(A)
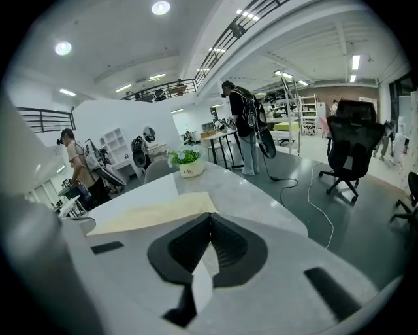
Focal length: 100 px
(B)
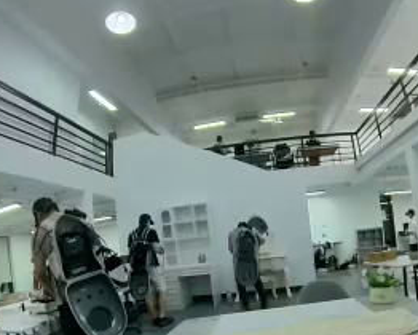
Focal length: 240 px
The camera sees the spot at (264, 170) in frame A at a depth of 1.69m.
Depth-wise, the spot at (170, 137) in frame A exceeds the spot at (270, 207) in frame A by 3.42m.
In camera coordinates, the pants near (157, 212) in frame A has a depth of 0.31m.
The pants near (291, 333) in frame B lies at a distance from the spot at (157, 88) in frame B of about 8.51m.
